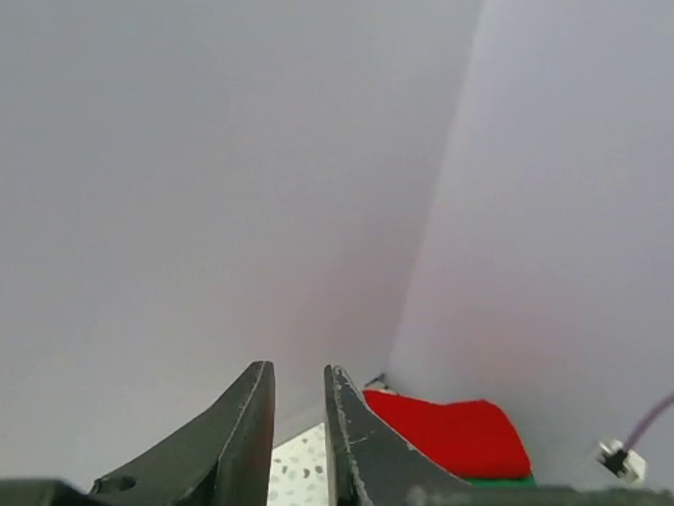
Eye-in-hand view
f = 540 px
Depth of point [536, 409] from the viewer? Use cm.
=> 88.6 cm
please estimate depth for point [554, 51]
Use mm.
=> 782 mm
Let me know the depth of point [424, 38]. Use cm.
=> 75.9 cm
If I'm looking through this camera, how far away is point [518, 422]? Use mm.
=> 911 mm
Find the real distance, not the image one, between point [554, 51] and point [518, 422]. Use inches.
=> 23.2 in
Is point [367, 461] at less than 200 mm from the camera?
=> Yes
